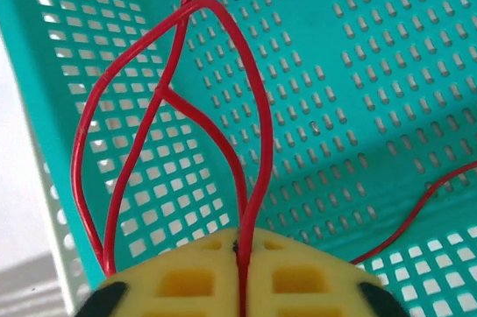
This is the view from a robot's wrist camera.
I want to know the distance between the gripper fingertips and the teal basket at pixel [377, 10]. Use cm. roughly 17.2 centimetres
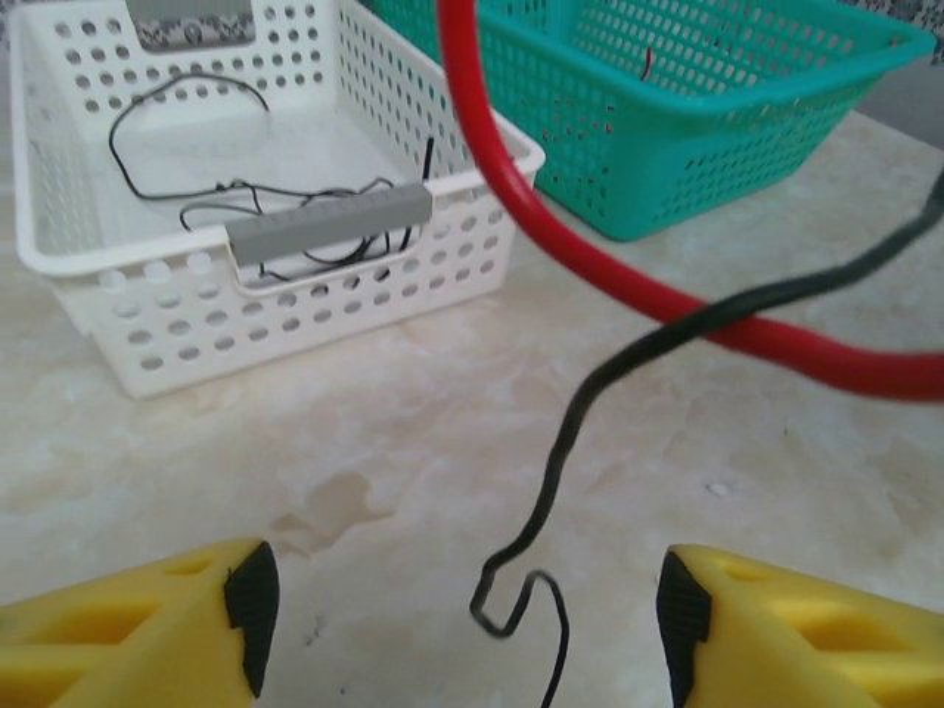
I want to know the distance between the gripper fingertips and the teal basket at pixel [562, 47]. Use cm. roughly 28.7 centimetres
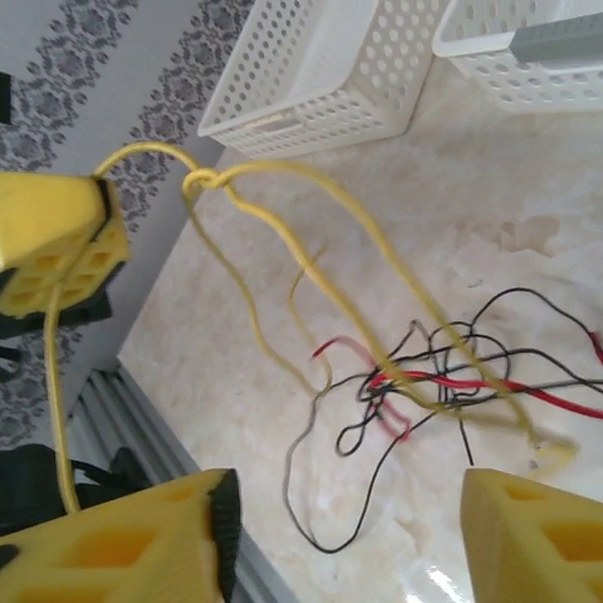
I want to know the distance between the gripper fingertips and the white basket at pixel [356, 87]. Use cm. roughly 34.8 centimetres
